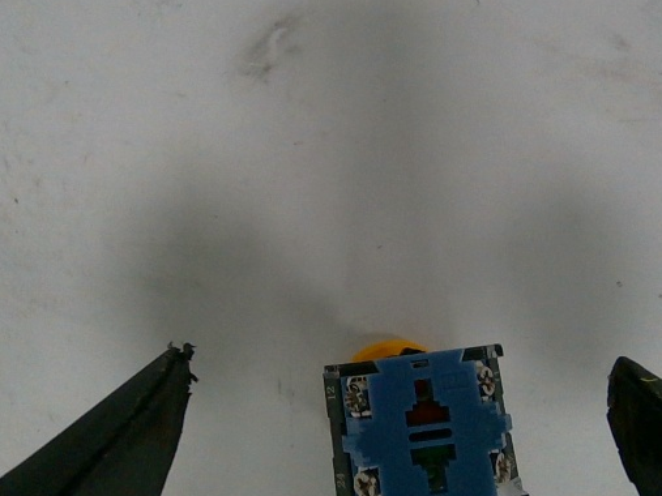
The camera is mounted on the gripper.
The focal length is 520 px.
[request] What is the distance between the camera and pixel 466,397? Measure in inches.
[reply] 3.9 inches
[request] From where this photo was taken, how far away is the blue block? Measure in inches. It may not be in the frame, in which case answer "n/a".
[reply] 3.9 inches
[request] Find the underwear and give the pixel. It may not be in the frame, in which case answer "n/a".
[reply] n/a
